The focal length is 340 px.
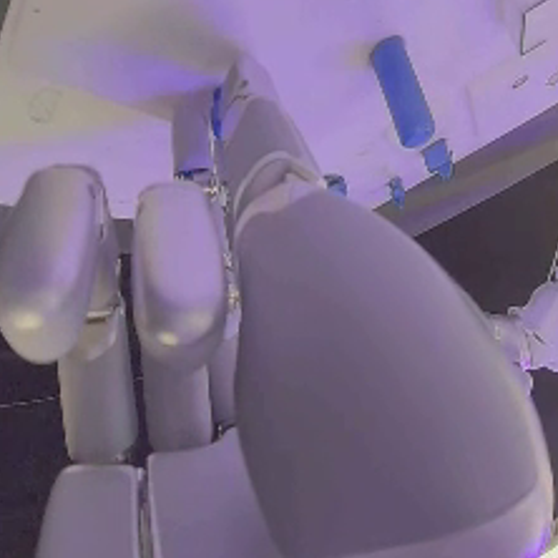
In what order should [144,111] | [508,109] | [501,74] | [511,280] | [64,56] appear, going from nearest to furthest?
[64,56] → [144,111] → [501,74] → [508,109] → [511,280]

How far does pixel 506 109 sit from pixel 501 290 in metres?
0.530

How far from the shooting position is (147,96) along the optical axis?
13.5 cm

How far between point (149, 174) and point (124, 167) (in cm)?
1.7

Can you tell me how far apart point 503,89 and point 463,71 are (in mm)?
61

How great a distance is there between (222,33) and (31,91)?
0.272 feet

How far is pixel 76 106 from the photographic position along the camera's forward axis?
0.422ft

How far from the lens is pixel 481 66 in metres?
0.171

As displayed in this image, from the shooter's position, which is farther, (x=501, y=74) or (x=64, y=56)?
(x=501, y=74)

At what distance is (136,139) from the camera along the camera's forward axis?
16.2 cm

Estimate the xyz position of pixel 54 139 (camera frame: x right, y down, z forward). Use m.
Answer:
(-0.112, -0.050, 0.142)

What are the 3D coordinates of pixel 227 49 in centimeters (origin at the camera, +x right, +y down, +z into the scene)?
(-2.2, -7.3, 12.3)

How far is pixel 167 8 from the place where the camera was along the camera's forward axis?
9.8 cm

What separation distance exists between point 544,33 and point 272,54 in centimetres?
14.5

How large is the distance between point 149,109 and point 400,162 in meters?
0.224

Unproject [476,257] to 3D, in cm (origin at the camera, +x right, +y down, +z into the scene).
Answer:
(43.4, -2.7, 67.0)

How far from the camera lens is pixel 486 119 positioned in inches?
9.56

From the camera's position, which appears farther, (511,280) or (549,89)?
(511,280)

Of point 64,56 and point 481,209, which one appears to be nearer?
point 64,56

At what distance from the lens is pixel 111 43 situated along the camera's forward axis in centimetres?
10.4

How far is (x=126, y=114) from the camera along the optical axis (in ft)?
0.467

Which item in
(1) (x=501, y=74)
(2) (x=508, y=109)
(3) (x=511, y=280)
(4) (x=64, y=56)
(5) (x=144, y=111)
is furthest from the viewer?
(3) (x=511, y=280)

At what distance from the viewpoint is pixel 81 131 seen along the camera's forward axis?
0.144m
